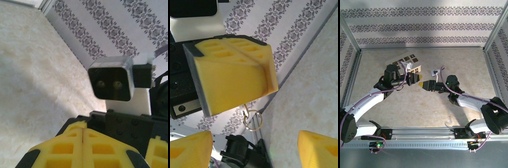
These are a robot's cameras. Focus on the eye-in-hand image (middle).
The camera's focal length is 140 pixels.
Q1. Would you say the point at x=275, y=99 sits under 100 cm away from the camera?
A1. yes

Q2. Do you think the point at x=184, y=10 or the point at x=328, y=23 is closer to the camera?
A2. point at x=184, y=10

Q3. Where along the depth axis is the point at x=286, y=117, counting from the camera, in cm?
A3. 48.7

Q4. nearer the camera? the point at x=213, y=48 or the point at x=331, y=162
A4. point at x=331, y=162

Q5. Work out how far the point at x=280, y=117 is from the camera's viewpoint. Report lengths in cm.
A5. 52.0

